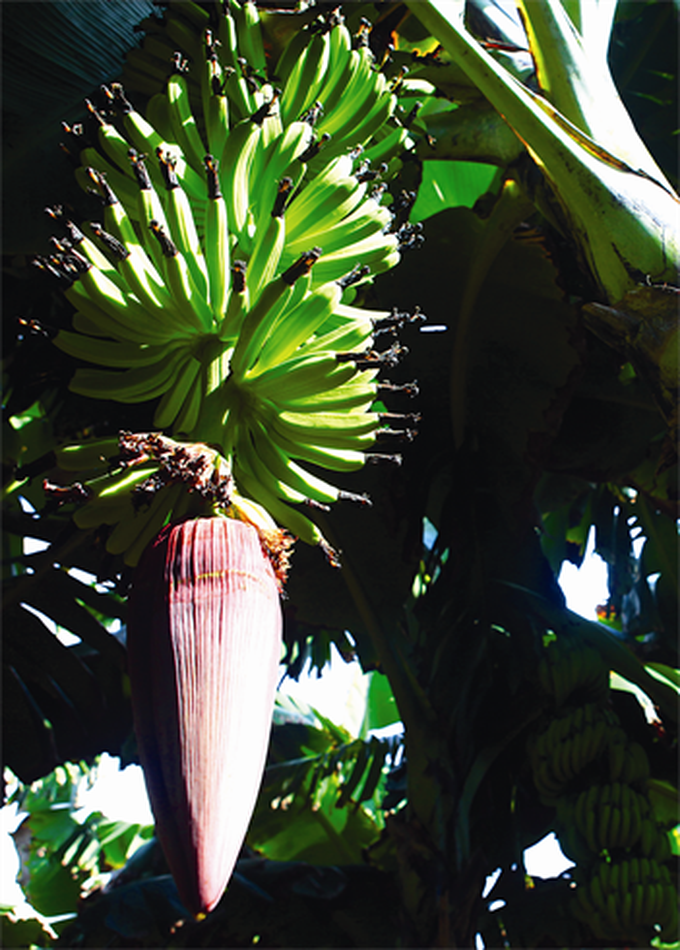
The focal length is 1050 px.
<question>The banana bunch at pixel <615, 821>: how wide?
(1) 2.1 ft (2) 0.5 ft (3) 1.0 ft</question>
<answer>3</answer>
